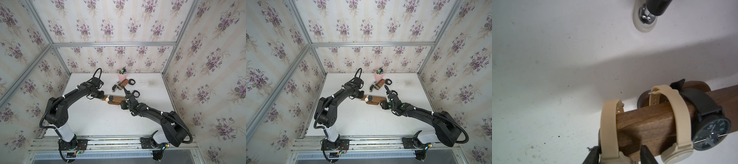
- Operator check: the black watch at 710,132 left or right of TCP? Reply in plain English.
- Relative to the gripper, the black watch at 710,132 is on the right.
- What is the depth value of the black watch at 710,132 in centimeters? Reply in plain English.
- Looking through the camera, the black watch at 710,132 is about 9.5cm away.
